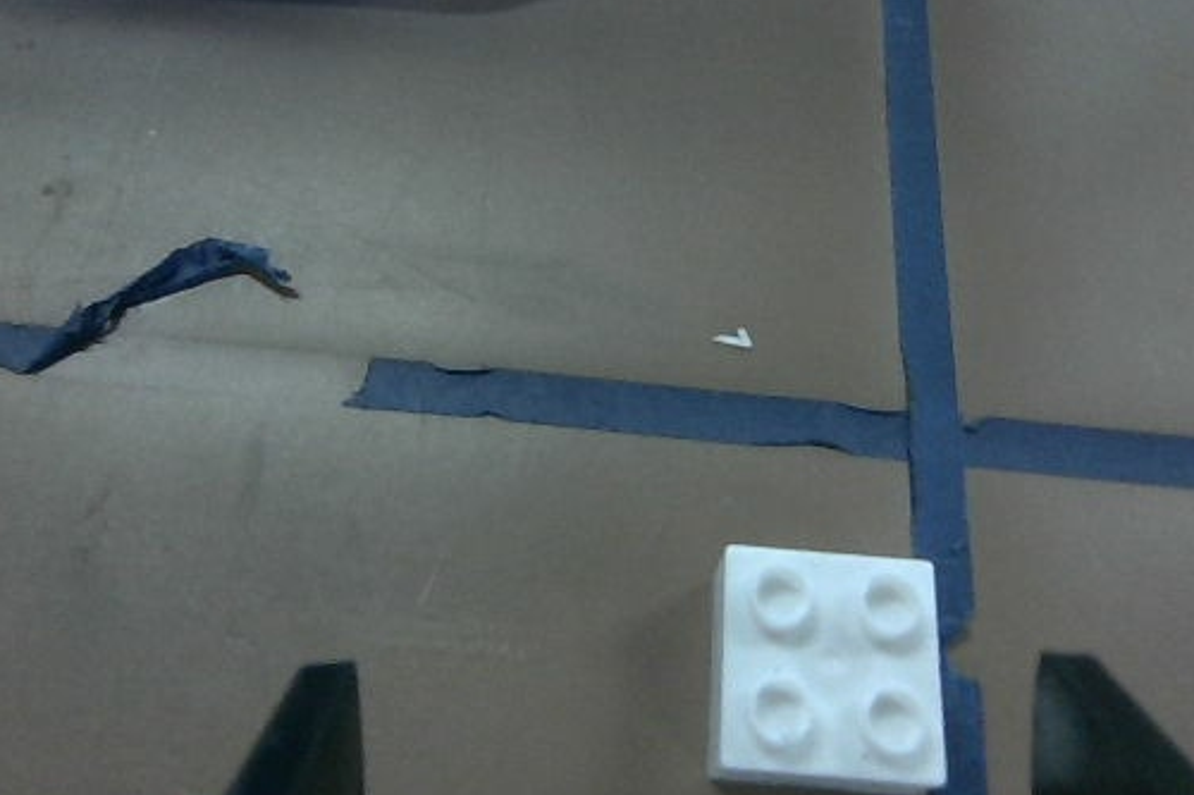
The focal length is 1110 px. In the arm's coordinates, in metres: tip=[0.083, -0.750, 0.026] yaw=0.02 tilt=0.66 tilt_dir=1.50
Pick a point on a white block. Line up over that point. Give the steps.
White block: pixel (825, 645)
Going straight down, the gripper lands at: (677, 711)
Offset right in the image ≈ 0.019 m
Offset up in the image ≈ 0.005 m
Image right, in the arm's axes = (cos(yaw), sin(yaw)) = (cos(0.02), sin(0.02)) = (1.000, 0.020)
Image up, in the arm's axes = (-sin(yaw), cos(yaw)) = (-0.020, 1.000)
Move = offset right × image right + offset up × image up = 0.019 × (1.000, 0.020) + 0.005 × (-0.020, 1.000) = (0.019, 0.005) m
Target = tip + move = (0.083, -0.750) + (0.019, 0.005) = (0.102, -0.745) m
Distance to move = √(0.019² + 0.005²) = 0.01965 m
Lined up already (within 0.02 m)? 0.01965 < 0.02, so yes
